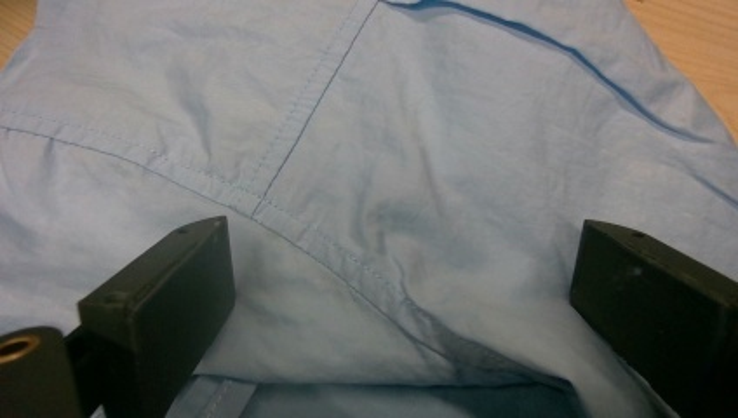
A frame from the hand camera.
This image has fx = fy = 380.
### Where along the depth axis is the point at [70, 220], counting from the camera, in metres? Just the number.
0.091

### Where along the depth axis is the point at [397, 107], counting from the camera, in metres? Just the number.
0.109

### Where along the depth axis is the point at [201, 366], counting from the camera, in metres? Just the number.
0.080

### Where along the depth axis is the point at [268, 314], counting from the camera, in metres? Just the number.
0.084

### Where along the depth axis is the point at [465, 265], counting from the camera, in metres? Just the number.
0.090

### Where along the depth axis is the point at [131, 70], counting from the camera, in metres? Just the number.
0.115

